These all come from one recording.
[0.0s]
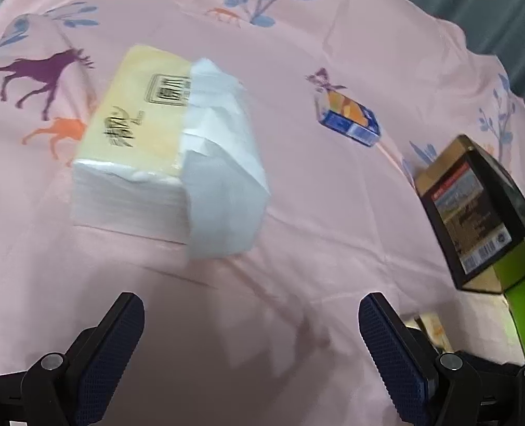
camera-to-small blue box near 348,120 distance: 13.2 inches
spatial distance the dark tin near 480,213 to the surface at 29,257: 13.9 inches
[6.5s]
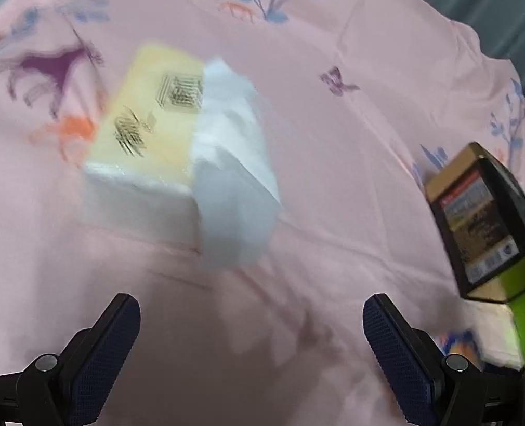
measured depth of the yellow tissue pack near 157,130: 5.5 inches
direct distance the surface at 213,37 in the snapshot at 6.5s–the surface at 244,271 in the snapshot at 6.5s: 11.4 inches
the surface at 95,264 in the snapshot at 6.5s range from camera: 5.6 inches
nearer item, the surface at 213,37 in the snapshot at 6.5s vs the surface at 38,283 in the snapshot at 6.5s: the surface at 38,283 in the snapshot at 6.5s
